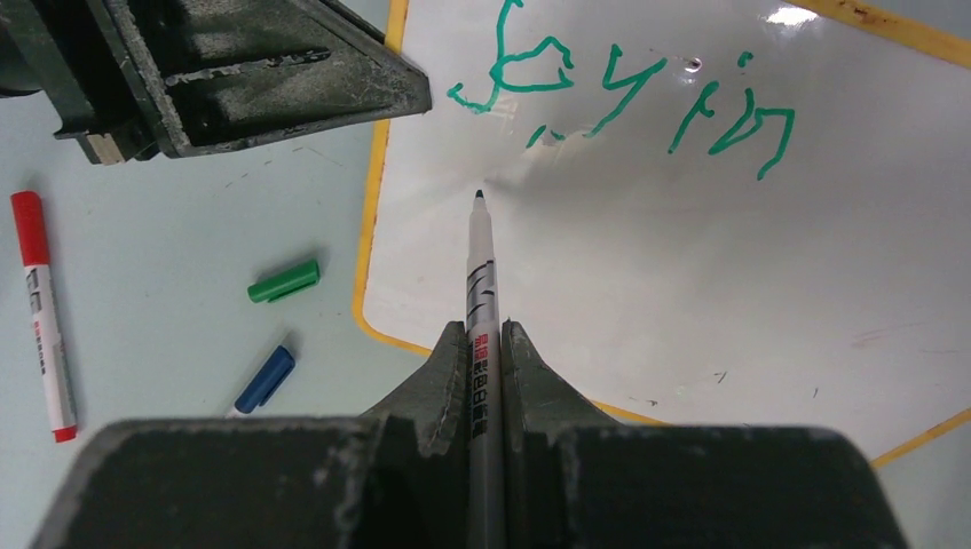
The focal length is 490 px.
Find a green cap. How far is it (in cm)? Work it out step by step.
Location: (285, 280)
Edge pixels: (250, 299), (319, 268)
Apparent size = sqrt((319 - 250)^2 + (299 - 268)^2) = 76 px
Physical size: about 4.3 cm
Depth = focal length * physical size / apparent size = 490 * 4.3 / 76 = 27.7 cm
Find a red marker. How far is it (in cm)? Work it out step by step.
Location: (41, 310)
Edge pixels: (25, 191), (68, 441)
Apparent size = sqrt((68 - 25)^2 + (441 - 191)^2) = 254 px
Physical size: about 14.3 cm
Depth = focal length * physical size / apparent size = 490 * 14.3 / 254 = 27.6 cm
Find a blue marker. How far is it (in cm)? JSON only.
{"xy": [263, 381], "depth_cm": 27.9}
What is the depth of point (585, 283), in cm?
22.1
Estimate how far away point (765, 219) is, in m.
0.18
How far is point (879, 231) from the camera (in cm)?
17.7
